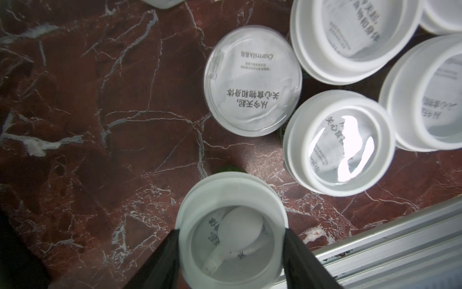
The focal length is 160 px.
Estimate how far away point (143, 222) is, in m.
0.203
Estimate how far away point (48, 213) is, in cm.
19.9
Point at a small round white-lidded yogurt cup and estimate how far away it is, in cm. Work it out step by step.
Location: (252, 73)
Edges: (207, 103), (297, 59)
Apparent size = sqrt((297 - 207)^2 + (103 - 59)^2) = 100 px
True size: about 7.0 cm
Depth = focal length * true size / apparent size = 160 * 7.0 / 100 = 11.2 cm
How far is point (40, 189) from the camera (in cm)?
19.3
